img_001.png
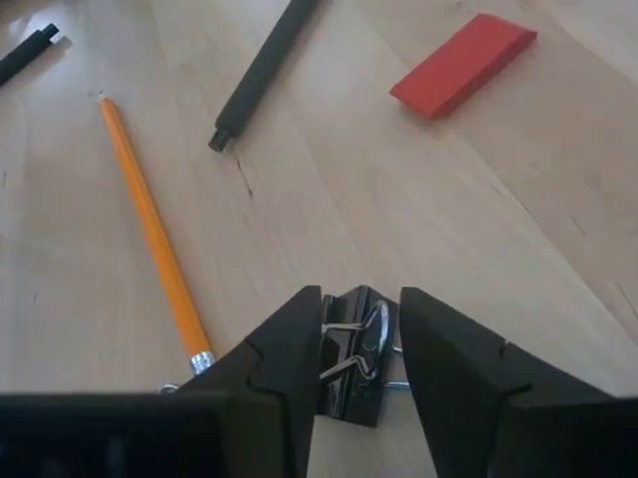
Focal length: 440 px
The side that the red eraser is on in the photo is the right.
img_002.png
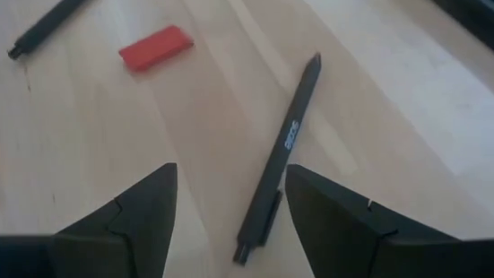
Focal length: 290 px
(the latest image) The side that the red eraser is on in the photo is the left.
